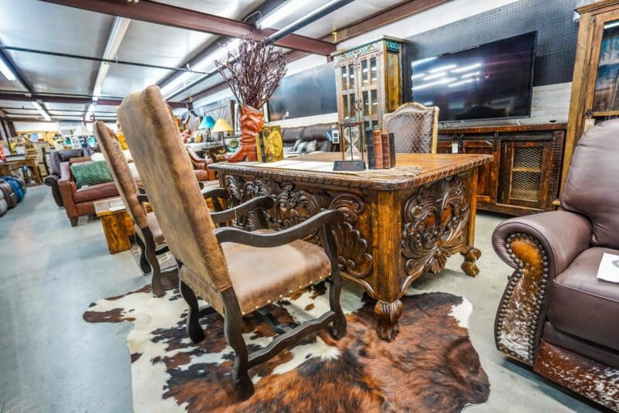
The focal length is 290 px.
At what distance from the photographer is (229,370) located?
1.29 meters

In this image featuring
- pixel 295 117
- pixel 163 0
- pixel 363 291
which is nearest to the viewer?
pixel 363 291

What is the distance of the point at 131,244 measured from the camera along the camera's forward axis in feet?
10.1

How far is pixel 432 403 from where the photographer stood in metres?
1.05

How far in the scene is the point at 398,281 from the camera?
1.33m

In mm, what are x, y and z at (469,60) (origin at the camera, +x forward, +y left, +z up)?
(3223, -1789, 1633)

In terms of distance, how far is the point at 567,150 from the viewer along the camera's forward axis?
2479 millimetres

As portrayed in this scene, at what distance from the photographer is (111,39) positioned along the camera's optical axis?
475 centimetres

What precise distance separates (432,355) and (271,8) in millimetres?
4483

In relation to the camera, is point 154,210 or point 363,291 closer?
point 154,210

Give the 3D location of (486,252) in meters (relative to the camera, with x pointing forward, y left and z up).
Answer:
(2.26, -1.39, -0.36)

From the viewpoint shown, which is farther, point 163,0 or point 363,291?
point 163,0

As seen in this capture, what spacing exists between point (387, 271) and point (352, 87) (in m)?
4.00

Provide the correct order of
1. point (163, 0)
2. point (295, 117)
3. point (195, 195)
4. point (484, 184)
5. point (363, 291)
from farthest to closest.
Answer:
point (295, 117)
point (163, 0)
point (484, 184)
point (363, 291)
point (195, 195)

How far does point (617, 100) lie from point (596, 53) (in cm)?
40

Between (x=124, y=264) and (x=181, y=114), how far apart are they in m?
12.1

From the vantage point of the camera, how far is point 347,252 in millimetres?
1453

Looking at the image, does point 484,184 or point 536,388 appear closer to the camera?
point 536,388

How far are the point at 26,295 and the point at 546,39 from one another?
517 centimetres

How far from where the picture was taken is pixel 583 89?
2.33 m

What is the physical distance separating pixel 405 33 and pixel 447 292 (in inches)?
156

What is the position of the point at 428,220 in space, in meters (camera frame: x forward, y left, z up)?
(1.45, -0.60, -0.07)

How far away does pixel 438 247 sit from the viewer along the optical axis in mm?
1575
